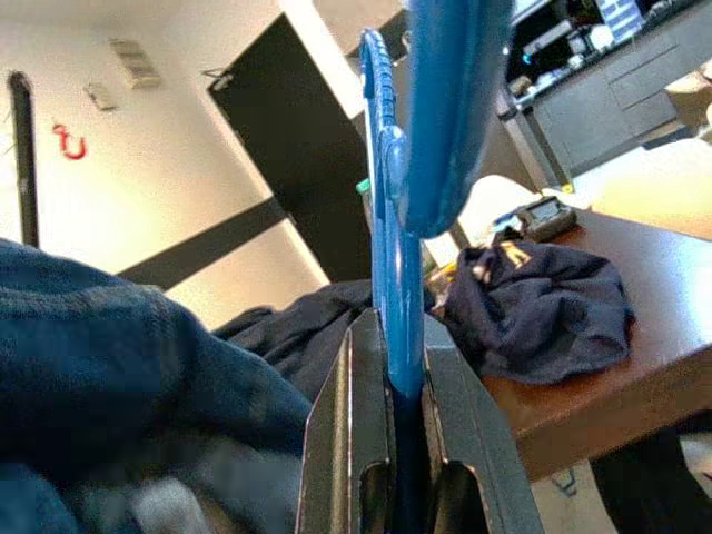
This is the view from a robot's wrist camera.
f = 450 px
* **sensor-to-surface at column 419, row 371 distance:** 3.0 inches.
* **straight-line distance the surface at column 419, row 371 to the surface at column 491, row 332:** 16.7 inches.
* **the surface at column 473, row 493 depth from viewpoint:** 2.4 inches.
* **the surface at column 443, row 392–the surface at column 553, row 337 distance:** 15.9 inches.
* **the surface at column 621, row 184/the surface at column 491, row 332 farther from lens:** The surface at column 621, row 184.
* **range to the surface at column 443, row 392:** 2.9 inches.
